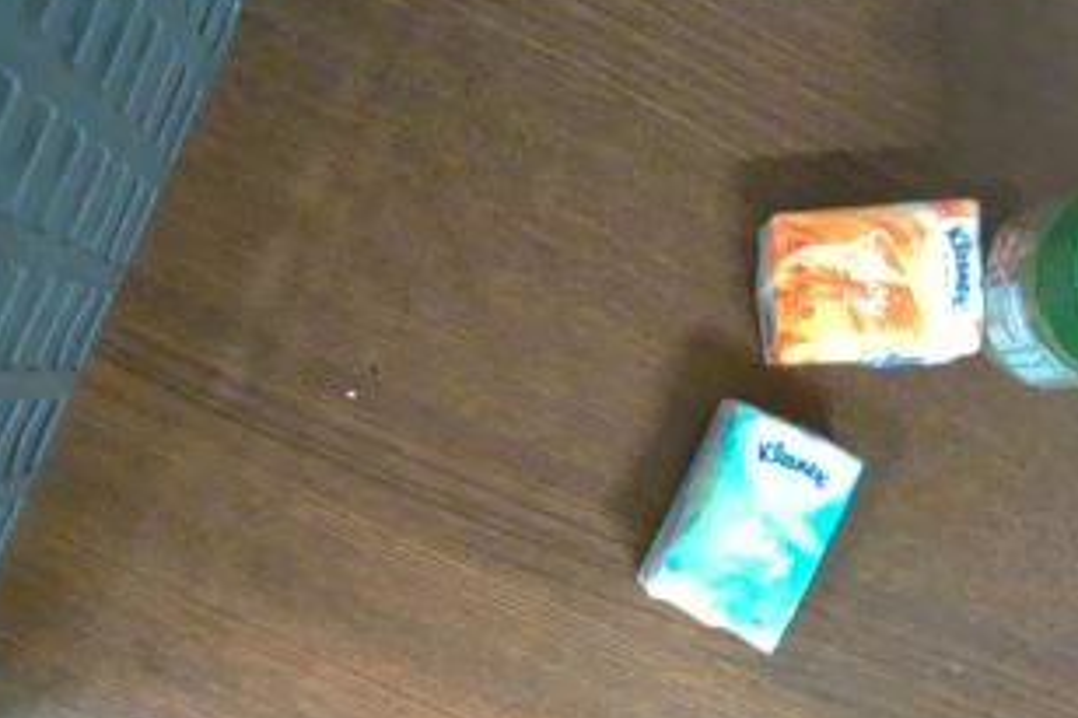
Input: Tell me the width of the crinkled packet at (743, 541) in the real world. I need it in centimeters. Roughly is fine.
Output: It measures about 5 centimeters.
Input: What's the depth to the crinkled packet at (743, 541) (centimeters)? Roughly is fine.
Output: The depth is 39 centimeters.
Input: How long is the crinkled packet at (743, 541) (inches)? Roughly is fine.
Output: It's about 3 inches long.
